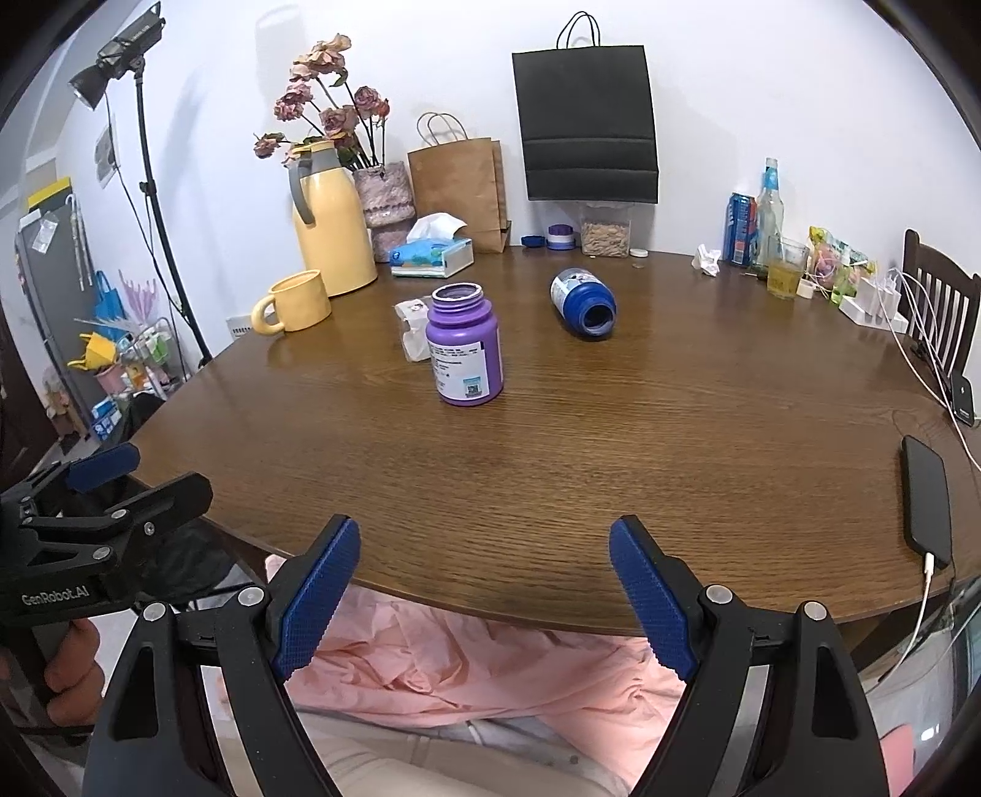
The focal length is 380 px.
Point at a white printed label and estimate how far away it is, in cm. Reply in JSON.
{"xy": [458, 366], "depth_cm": 31.1}
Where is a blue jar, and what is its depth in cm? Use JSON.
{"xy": [587, 305], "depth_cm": 37.7}
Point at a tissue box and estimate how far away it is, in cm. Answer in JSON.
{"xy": [417, 259], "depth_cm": 64.4}
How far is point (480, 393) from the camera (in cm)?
33.0
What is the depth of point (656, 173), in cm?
51.7
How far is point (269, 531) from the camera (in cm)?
24.6
